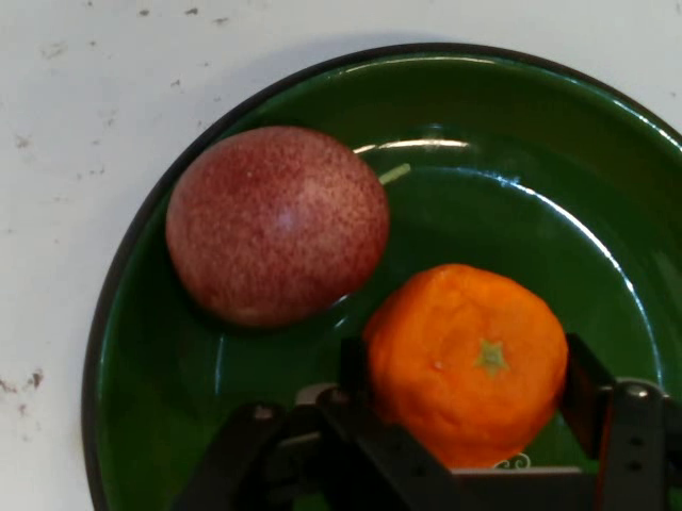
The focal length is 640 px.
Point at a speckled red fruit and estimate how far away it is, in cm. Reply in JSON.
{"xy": [278, 217], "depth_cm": 17.6}
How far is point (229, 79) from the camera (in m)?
0.251
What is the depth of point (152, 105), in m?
0.245
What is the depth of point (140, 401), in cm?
20.1
